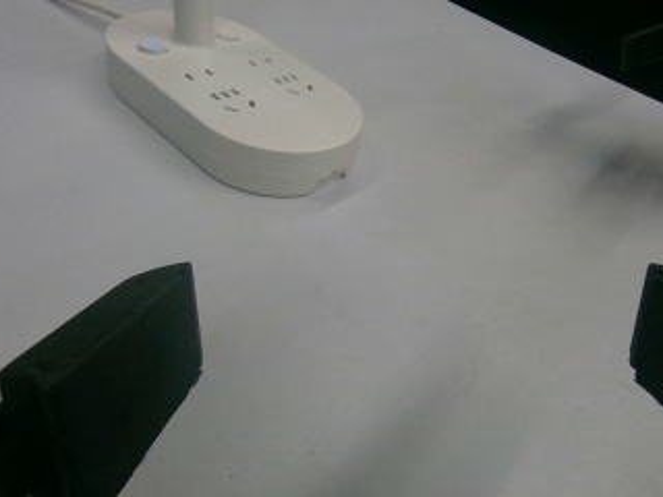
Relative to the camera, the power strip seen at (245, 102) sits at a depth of 9.9 in.
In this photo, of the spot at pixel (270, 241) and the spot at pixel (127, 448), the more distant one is the spot at pixel (270, 241).
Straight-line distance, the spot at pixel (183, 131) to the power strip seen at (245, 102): 1.4 in.
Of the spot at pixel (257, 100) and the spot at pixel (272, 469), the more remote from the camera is the spot at pixel (257, 100).
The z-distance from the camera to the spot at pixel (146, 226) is 8.5 in.
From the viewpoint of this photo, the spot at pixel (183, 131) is 9.6 in away.
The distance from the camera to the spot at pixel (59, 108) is 10.5 in.
